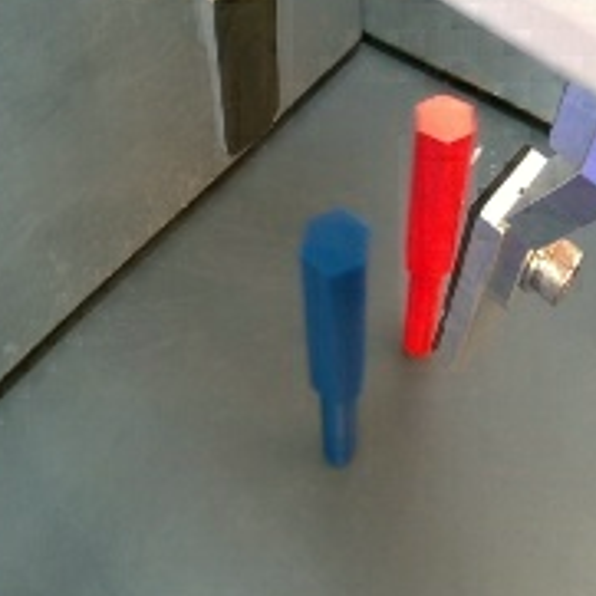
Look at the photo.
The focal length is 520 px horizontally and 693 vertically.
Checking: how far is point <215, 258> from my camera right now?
approximately 301 mm
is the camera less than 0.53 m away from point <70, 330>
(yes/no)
yes
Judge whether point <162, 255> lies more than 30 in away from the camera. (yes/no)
no
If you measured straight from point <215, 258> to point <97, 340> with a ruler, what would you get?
approximately 73 mm
